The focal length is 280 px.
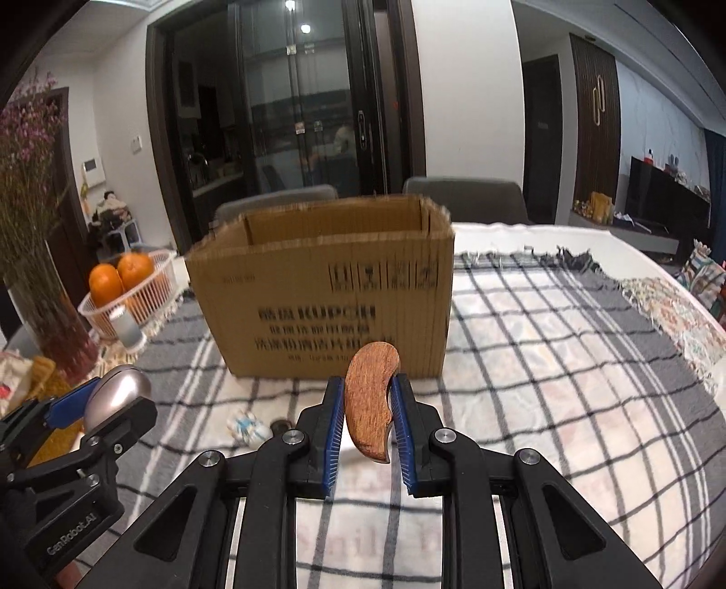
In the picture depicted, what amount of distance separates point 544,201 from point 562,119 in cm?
98.9

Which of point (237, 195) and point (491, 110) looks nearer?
point (491, 110)

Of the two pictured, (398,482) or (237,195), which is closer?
(398,482)

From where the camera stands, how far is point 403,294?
21.6cm

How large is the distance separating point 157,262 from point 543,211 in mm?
3271

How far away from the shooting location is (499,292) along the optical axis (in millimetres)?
398

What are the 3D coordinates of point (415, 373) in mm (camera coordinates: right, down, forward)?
(48, 61, 271)

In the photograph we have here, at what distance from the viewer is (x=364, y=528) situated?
0.532 feet

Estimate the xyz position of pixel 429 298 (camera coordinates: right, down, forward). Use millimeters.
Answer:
(49, -10, 217)

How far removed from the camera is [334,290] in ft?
0.71

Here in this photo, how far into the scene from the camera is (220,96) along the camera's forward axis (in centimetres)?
219.2

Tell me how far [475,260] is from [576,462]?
39.4 cm

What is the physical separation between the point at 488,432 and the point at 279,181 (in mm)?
1623

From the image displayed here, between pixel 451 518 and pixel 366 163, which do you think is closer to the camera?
pixel 451 518

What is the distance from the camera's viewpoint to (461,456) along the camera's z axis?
65 millimetres

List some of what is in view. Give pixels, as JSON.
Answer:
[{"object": "silver case", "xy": [116, 396]}, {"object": "vase", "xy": [35, 271]}]

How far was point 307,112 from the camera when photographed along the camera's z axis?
1.21 metres

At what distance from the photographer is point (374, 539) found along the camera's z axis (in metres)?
0.15
